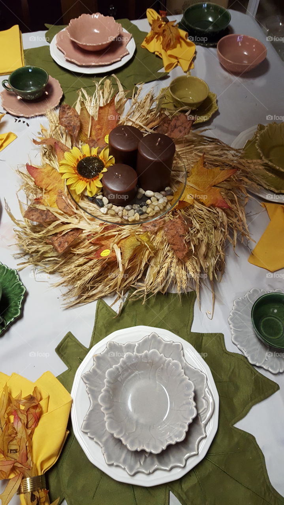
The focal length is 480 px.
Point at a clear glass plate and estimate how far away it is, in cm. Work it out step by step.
Location: (117, 219)
Edge pixels: (87, 214), (185, 184)
Span in pixels = √((185 - 87)² + (214 - 184)²) = 102 px
True span ≈ 23.2 cm
Depth = focal length · true span / span in pixels = 480 · 23.2 / 102 = 109.2 cm
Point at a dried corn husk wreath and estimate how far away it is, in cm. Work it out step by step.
Location: (140, 241)
Edge pixels: (21, 249), (258, 182)
Span in pixels = √((258 - 21)² + (249 - 182)²) = 246 px
True span ≈ 53.8 cm
Depth = focal length · true span / span in pixels = 480 · 53.8 / 246 = 105.0 cm
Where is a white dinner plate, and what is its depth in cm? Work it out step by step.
Location: (84, 406)
Edge pixels: (136, 326), (140, 485)
Span in pixels = √((140 - 136)² + (485 - 326)²) = 159 px
True span ≈ 30.1 cm
Depth = focal length · true span / span in pixels = 480 · 30.1 / 159 = 90.9 cm
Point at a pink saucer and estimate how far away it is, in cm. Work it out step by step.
Location: (95, 56)
Edge pixels: (58, 48), (128, 51)
Span in pixels = √((128 - 58)² + (51 - 48)²) = 70 px
True span ≈ 19.6 cm
Depth = focal length · true span / span in pixels = 480 · 19.6 / 70 = 134.4 cm
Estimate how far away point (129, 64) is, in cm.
137.6
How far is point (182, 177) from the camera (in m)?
1.12
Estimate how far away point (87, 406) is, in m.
0.93
